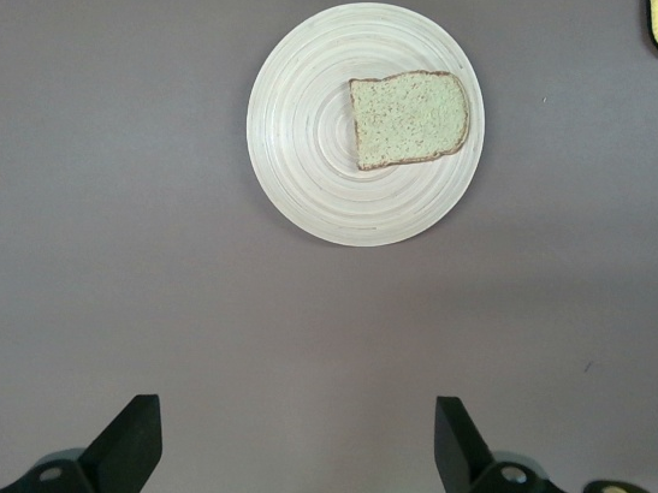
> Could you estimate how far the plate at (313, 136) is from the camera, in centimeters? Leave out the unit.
62.6
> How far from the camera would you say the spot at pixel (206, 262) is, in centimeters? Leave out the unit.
67.1
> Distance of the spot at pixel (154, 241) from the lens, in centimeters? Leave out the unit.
66.9
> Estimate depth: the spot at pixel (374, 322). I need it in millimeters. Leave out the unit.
671
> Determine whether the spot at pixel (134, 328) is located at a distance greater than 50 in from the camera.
Nope
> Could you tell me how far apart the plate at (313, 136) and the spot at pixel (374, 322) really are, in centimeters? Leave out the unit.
27.5
